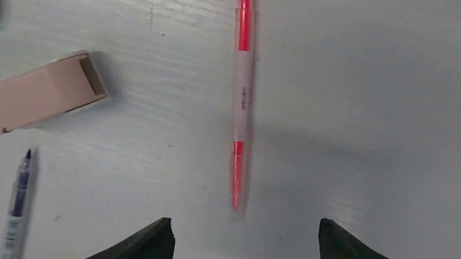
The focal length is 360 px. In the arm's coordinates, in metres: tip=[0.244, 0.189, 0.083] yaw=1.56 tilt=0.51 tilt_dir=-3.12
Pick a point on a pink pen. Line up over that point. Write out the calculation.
Pink pen: pixel (245, 11)
Where the gripper would land: (252, 172)
Offset right in the image ≈ -0.002 m
Offset up in the image ≈ 0.089 m
Image right, in the arm's axes = (cos(yaw), sin(yaw)) = (cos(1.56), sin(1.56)) = (0.011, 1.000)
Image up, in the arm's axes = (-sin(yaw), cos(yaw)) = (-1.000, 0.011)
Move = offset right * image right + offset up * image up = -0.002 * (0.011, 1.000) + 0.089 * (-1.000, 0.011) = (-0.089, -0.001) m
Target = tip + move = (0.244, 0.189) + (-0.089, -0.001) = (0.155, 0.188) m
Distance to move = sqrt((-0.089)^2 + (-0.001)^2) = 0.089 m
Lined up before the move (within 0.02 m)? 0.089 >= 0.02, so no
